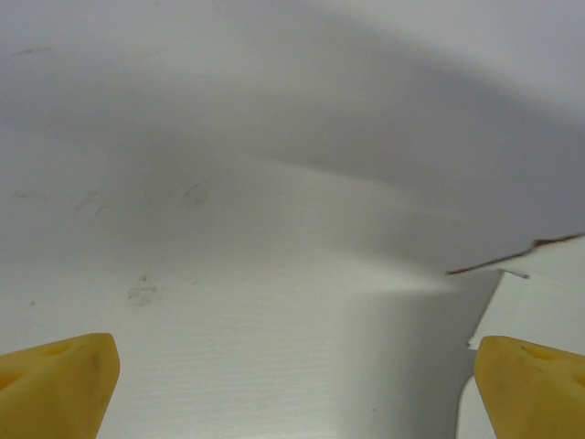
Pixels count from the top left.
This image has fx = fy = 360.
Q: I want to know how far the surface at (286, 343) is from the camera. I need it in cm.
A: Approx. 18.8 cm
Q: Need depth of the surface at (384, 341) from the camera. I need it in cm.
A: Approx. 20.7 cm
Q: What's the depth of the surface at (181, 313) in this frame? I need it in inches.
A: Approx. 6.8 in
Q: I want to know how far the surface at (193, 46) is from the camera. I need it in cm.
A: Approx. 19.6 cm
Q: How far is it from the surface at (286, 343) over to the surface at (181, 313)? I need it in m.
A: Approx. 0.057 m
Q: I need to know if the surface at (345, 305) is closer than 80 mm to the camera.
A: No
